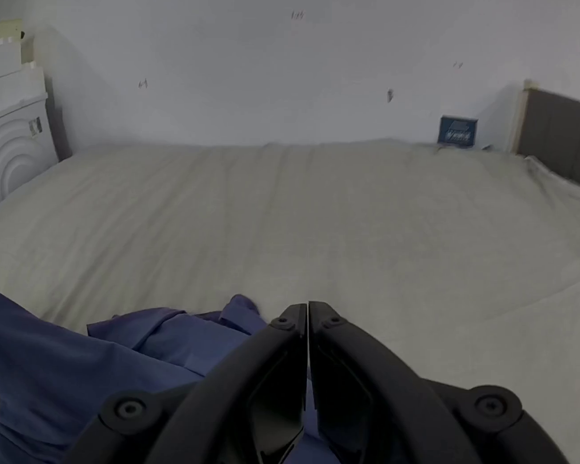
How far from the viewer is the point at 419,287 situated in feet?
0.995

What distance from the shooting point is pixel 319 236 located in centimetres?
40.3

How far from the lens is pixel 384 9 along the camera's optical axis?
583mm

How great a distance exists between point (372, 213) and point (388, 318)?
0.223m

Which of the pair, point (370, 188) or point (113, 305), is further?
point (370, 188)

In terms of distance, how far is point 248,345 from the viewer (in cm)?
7.8

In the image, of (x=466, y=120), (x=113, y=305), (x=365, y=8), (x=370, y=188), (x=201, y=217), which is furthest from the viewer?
(x=466, y=120)

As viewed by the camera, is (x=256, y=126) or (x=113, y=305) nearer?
(x=113, y=305)

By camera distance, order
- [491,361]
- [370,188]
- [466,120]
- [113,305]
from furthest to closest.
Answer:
[466,120], [370,188], [113,305], [491,361]

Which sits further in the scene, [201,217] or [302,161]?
[302,161]

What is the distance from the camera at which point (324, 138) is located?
88.7 cm

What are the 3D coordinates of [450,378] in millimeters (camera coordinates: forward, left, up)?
(202, -159, -160)

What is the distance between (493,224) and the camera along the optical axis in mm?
378

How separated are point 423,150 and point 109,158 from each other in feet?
3.725

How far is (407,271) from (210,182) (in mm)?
471

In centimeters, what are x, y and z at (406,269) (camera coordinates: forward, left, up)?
(33.1, -16.2, -5.6)

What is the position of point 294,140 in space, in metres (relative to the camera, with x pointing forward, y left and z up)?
(0.903, -0.013, 0.340)

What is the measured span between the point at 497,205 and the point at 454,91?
58.3 centimetres

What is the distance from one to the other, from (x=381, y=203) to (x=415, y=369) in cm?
33.0

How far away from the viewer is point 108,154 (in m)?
0.830

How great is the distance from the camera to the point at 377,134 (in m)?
0.857

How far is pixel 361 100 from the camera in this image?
790 millimetres

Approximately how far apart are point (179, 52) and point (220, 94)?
24.5cm
